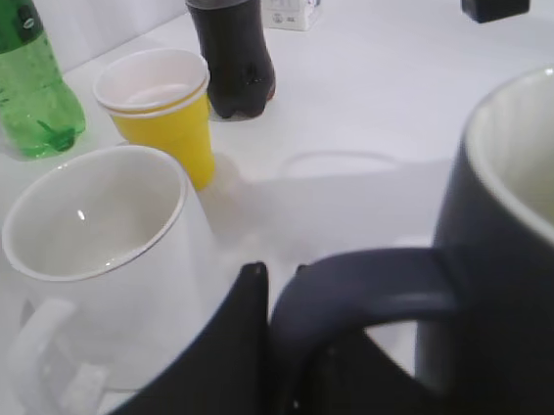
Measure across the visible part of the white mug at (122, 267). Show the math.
Physical span ≈ 8.3 cm
Endpoints: (31, 300), (211, 235)
Apparent span = √((211 − 31)² + (300 − 235)²) = 191 px
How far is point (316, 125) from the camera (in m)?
0.384
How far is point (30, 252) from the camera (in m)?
0.213
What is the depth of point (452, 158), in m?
0.336
